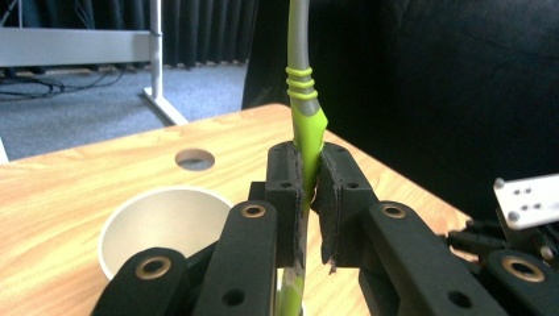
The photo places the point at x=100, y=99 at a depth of 158 cm.
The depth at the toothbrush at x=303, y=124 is 10 cm.
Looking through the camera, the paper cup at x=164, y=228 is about 19 cm away.
